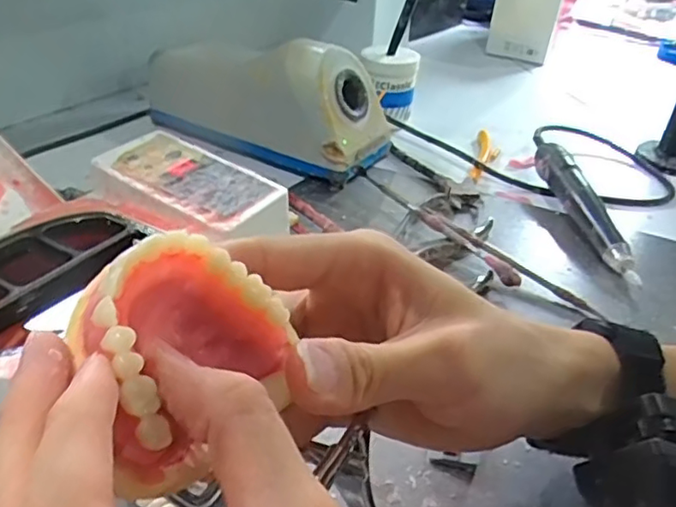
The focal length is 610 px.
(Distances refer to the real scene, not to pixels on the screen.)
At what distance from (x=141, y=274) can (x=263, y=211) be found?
0.195 meters

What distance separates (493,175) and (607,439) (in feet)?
1.074

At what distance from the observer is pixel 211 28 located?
0.894m

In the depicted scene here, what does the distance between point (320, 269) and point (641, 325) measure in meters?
0.262

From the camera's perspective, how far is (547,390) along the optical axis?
0.204 m

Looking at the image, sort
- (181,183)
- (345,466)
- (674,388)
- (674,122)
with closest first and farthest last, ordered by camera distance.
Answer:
(345,466) → (674,388) → (181,183) → (674,122)

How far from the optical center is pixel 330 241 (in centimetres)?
20.5

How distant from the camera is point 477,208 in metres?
0.471

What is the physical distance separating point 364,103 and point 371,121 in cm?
1.6

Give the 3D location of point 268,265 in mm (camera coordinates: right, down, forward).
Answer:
(-23, 4, 197)

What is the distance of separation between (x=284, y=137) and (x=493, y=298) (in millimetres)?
219

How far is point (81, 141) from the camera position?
0.543 metres

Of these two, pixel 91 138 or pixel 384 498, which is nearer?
pixel 384 498

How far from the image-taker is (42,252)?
32.8 centimetres

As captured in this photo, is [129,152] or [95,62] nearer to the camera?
[129,152]

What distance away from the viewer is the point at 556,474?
274 mm

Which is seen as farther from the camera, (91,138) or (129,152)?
(91,138)

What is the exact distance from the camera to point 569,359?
218 millimetres

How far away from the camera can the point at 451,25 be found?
100.1cm

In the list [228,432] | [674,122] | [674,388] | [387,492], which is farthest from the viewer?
[674,122]

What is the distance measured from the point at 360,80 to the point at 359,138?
0.052 metres

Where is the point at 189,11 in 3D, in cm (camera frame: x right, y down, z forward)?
(-21.5, -35.1, 88.0)

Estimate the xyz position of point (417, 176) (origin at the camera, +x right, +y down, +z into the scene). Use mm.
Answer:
(68, -65, 517)
